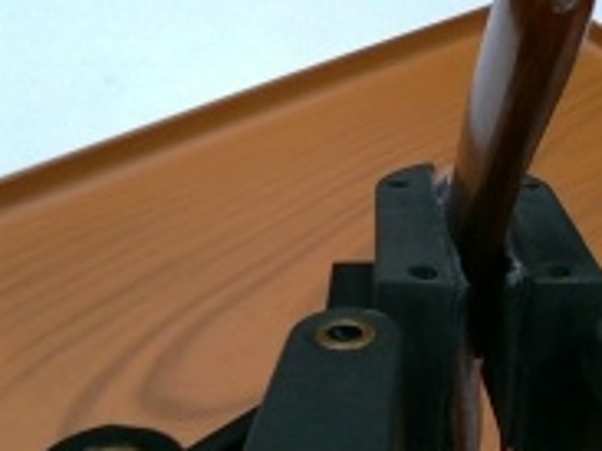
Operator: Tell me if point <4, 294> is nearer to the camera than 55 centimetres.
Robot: Yes.
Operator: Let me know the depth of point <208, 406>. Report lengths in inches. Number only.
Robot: 9.6
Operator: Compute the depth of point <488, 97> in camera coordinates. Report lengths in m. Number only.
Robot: 0.077
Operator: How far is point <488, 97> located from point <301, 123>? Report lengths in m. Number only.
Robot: 0.276
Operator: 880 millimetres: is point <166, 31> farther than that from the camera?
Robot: No.
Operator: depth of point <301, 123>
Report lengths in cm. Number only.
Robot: 35.0
